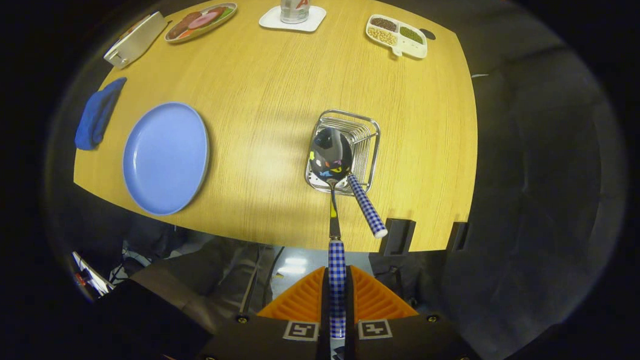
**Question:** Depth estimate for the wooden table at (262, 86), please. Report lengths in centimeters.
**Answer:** 29.3 cm.

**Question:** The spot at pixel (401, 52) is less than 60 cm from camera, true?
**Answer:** Yes.

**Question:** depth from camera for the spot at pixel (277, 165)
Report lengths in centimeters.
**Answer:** 30.3 cm.

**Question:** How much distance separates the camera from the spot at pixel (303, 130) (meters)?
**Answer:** 0.306 m.

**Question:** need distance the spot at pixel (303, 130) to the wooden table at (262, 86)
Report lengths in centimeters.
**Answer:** 11.8 cm.

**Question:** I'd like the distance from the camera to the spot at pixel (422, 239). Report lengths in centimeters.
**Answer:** 34.2 cm.

